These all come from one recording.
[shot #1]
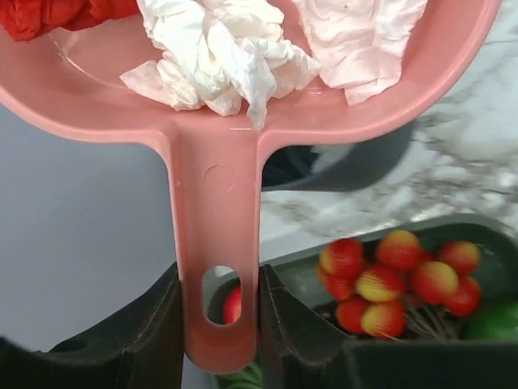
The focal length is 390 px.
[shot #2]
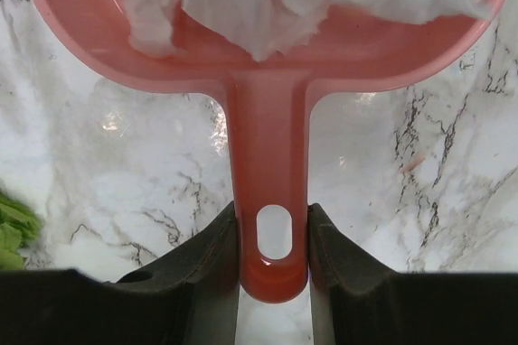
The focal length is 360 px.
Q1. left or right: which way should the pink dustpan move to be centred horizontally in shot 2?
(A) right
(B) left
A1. B

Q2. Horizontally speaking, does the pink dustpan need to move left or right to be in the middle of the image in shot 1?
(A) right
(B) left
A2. A

